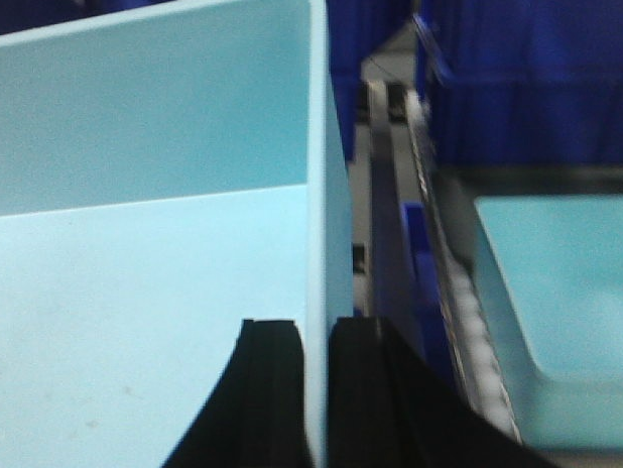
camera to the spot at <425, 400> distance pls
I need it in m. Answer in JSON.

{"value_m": 0.083}

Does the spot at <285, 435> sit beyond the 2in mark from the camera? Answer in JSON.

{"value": true}

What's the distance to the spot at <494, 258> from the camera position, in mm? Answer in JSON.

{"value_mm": 426}

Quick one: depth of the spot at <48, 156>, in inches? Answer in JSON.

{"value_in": 10.0}

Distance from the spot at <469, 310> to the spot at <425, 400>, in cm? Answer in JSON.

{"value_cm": 46.4}

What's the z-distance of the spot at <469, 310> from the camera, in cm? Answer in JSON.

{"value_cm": 52.1}

